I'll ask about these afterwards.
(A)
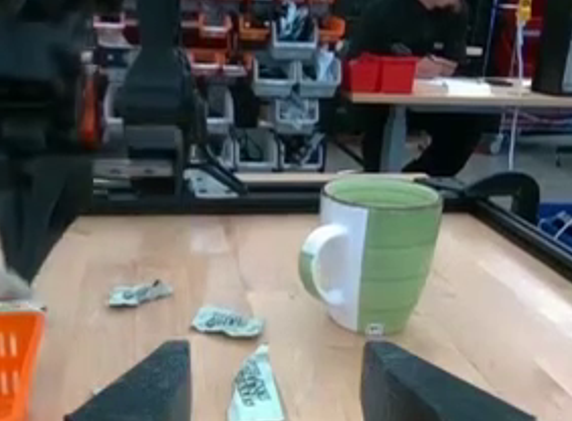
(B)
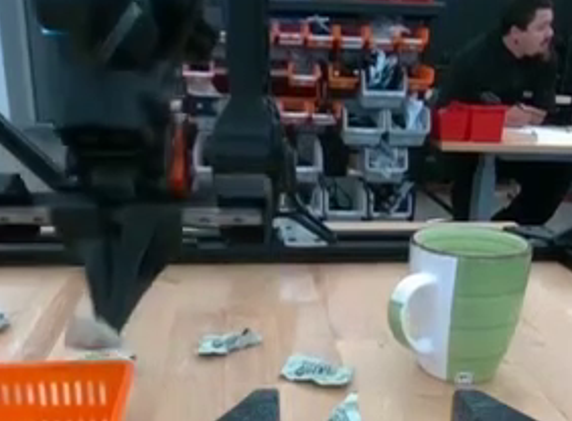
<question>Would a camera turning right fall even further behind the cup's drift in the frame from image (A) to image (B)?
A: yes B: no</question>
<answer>B</answer>
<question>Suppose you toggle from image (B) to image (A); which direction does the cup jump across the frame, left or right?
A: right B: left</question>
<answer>B</answer>
